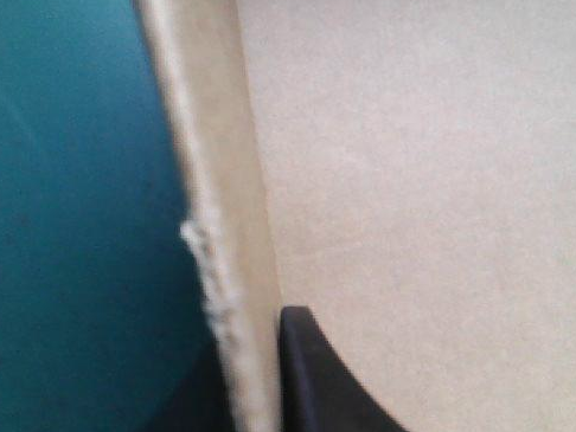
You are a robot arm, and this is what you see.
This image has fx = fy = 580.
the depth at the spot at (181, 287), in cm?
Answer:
17.6 centimetres
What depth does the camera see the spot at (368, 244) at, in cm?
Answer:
17.4 centimetres
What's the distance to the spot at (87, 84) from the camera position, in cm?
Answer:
16.6 centimetres
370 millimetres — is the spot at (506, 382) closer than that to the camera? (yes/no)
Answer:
Yes
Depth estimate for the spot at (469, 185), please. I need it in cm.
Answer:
17.4 centimetres
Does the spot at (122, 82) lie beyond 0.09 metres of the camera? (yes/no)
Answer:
Yes
